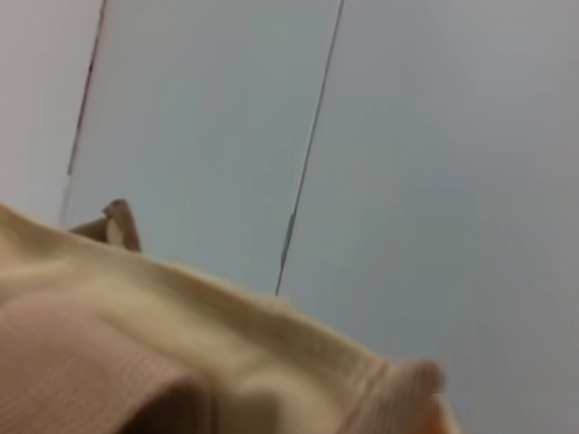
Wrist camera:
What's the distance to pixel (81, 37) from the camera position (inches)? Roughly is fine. Close to 38in.
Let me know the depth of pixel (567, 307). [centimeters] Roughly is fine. That's 52cm.
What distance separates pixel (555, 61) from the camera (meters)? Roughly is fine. I'd estimate 0.53m.
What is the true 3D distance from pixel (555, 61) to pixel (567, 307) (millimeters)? 185mm or so.
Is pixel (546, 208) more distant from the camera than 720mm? No.
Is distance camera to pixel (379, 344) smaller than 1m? Yes.
